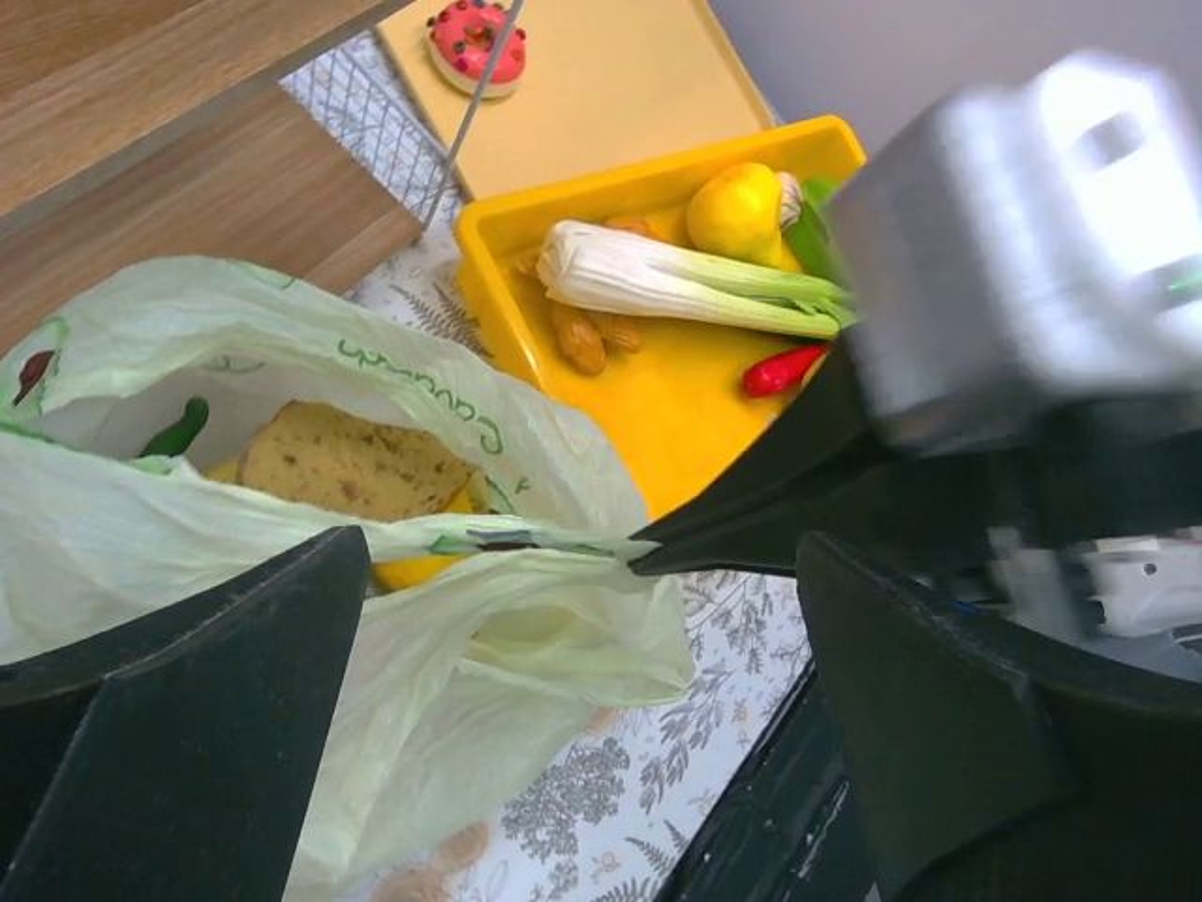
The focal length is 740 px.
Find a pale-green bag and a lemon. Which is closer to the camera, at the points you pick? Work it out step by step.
Pale-green bag: at (485, 666), depth ~ 32.1 cm
Lemon: at (733, 217), depth ~ 52.1 cm
Compare the depths: 32.1 < 52.1
Closer to the camera: pale-green bag
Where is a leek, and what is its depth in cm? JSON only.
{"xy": [594, 267], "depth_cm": 44.5}
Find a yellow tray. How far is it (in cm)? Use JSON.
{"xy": [669, 404], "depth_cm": 52.6}
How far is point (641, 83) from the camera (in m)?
0.593
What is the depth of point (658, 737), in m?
0.462
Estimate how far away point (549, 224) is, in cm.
48.4
